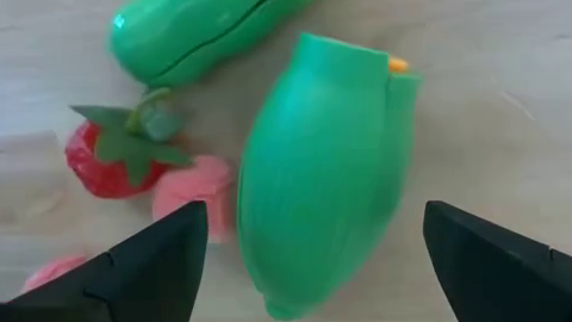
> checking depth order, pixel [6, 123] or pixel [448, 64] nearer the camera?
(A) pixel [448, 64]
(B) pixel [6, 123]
(A) pixel [448, 64]
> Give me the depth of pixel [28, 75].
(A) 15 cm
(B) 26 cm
(A) 15 cm
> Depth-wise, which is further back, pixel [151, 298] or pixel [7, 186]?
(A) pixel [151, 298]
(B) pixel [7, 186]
(B) pixel [7, 186]
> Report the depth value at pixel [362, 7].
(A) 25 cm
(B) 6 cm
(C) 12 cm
(C) 12 cm
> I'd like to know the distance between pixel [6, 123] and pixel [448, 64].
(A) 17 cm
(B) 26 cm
(A) 17 cm
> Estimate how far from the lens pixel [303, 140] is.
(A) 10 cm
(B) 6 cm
(A) 10 cm
